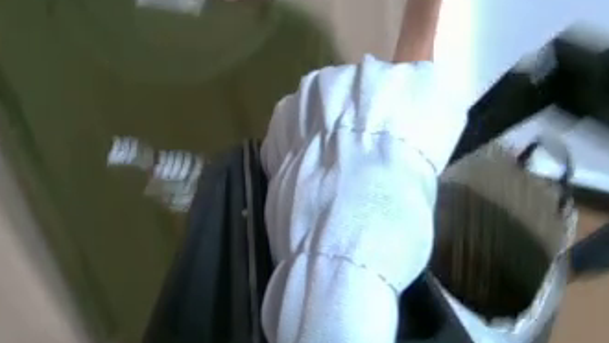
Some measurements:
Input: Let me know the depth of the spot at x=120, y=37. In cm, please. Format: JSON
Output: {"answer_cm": 45.4}
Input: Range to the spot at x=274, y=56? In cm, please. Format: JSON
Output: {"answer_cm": 44.9}
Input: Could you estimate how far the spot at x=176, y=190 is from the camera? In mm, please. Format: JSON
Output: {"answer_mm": 503}
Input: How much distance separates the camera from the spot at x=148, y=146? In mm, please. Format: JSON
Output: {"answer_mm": 483}
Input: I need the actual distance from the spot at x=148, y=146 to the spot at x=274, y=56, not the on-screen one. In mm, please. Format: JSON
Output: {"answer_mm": 128}
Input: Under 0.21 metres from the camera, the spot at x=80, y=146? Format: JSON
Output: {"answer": false}
